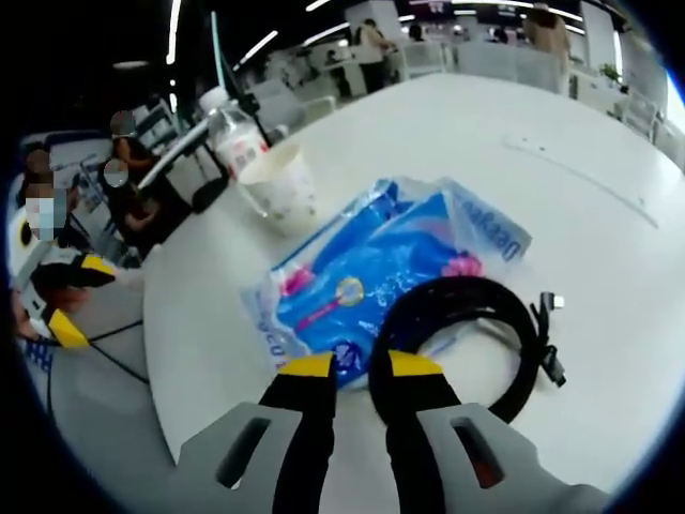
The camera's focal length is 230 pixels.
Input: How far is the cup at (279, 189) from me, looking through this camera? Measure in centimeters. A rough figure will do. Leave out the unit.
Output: 18
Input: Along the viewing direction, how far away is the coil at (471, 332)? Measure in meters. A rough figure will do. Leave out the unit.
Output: 0.13
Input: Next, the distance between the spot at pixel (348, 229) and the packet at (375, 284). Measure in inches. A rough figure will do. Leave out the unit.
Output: 2
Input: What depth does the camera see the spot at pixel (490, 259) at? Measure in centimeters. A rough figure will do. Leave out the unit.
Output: 14
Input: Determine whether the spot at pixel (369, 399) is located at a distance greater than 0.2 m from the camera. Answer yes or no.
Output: No
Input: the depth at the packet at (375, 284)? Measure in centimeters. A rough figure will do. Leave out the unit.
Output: 14
